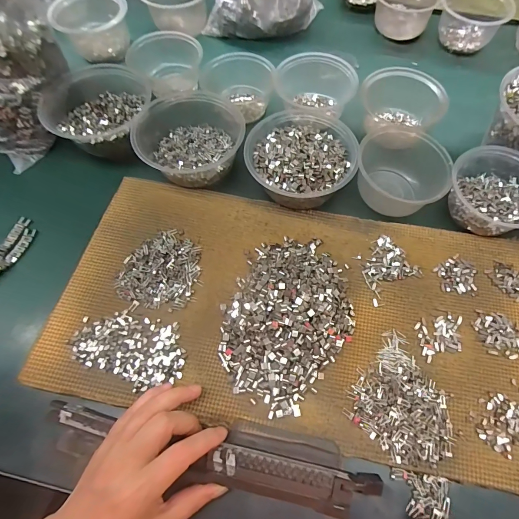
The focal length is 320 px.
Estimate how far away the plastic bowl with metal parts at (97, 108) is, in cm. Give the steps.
Endpoints: (39, 102), (150, 101)
Actual size: about 15.1 cm
Apparent size = sqrt((150 - 39)^2 + (102 - 101)^2) = 111 px
Depth = focal length * actual size / apparent size = 320 * 15.1 / 111 = 43.5 cm
